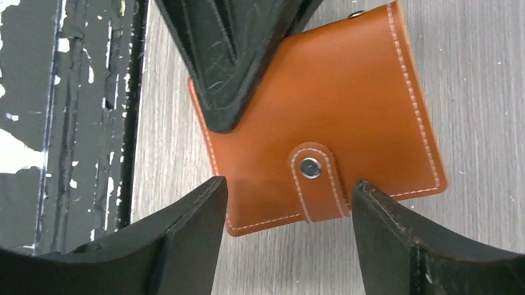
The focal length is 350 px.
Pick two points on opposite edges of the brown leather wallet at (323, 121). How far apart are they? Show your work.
Actual size ≈ 10.0 cm
Edges: (209, 152), (422, 96)
Size in the image = sqrt((422 - 209)^2 + (152 - 96)^2) = 220 px
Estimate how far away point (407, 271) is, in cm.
7.7
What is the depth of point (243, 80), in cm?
14.8
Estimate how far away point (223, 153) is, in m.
0.167
